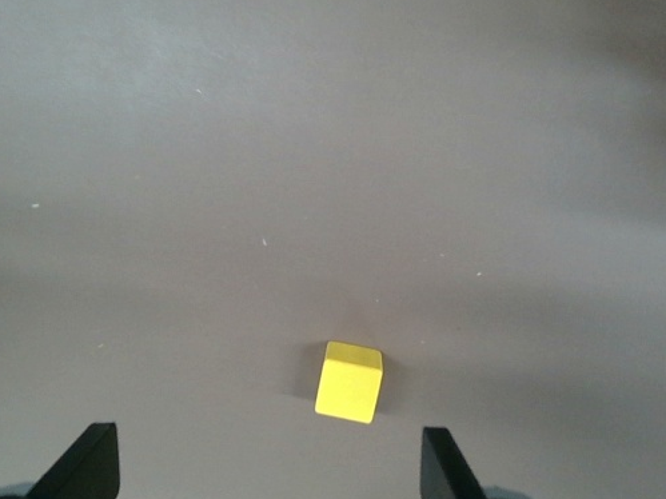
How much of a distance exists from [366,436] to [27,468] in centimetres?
35.8

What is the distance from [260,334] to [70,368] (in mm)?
199

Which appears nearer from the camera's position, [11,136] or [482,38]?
[482,38]

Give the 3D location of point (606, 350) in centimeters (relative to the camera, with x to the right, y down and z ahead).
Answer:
(23.9, 8.8, 46.0)

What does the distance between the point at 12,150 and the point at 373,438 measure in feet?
1.419

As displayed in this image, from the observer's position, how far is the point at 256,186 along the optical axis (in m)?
0.455

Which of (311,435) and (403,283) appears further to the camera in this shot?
(311,435)

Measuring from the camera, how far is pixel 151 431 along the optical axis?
19.90 inches

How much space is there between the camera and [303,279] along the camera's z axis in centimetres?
46.8

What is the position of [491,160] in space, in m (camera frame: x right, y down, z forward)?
(0.132, -0.074, 0.438)

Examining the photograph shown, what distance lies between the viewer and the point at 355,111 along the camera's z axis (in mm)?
438

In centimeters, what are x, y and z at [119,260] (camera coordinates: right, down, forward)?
(-20.1, 1.1, 47.6)

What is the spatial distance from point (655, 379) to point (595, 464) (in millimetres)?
95

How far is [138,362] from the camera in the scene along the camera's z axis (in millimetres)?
493

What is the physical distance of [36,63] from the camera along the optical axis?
17.64 inches

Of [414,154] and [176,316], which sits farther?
[176,316]

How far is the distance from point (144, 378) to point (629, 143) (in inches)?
18.88

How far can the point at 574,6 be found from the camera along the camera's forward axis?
0.413 meters

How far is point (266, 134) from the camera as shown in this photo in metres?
0.446

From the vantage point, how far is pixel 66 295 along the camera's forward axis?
48.5cm

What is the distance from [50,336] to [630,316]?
538 millimetres
